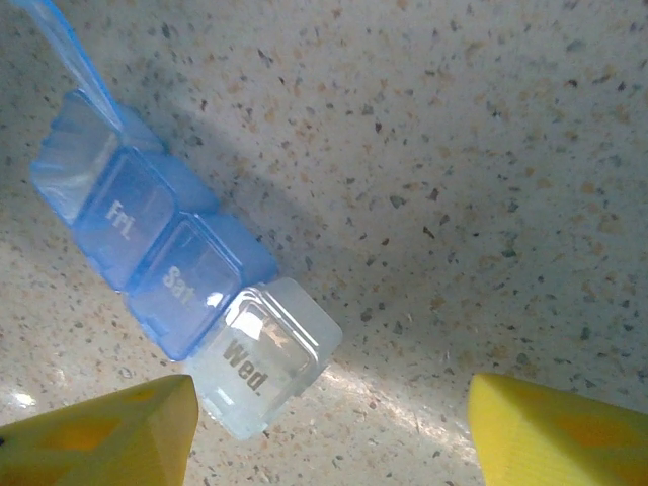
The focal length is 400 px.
Question: What is the separation between the fingertips and the pill box at pixel 173,274? [inches]
Answer: 2.2 inches

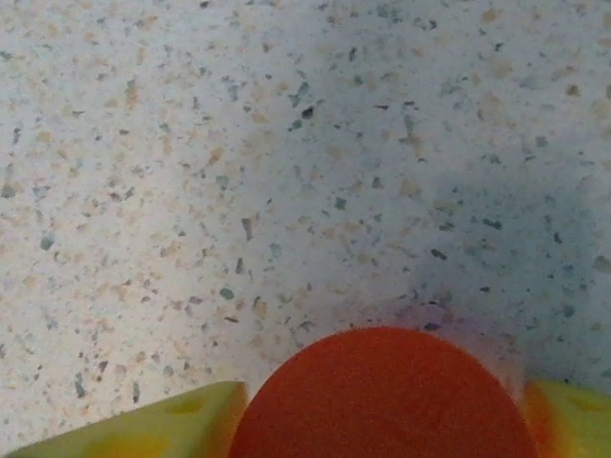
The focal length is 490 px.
Question: What is the separation between the fingertips and the round orange cap at pixel 384,448? [inches]
Answer: 0.7 inches

